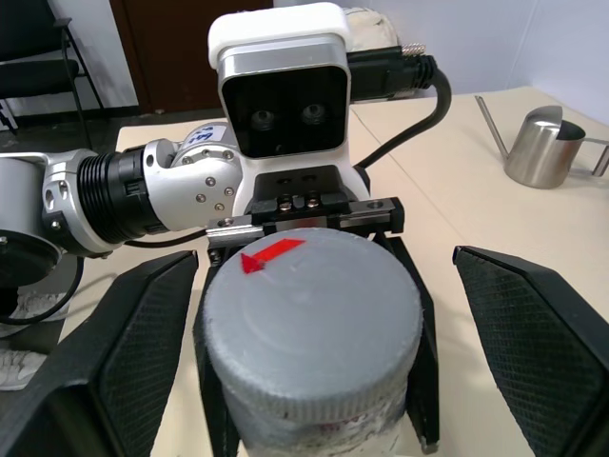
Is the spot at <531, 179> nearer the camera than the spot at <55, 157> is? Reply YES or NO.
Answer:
NO
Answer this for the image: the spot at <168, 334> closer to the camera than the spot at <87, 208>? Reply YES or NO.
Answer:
YES
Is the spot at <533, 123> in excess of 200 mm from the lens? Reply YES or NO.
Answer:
YES
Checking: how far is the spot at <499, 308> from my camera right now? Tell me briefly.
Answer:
Its depth is about 82 mm.
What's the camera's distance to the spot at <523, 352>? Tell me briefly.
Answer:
The depth is 73 mm.
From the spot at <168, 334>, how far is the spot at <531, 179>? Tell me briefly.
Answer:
560 mm or so.
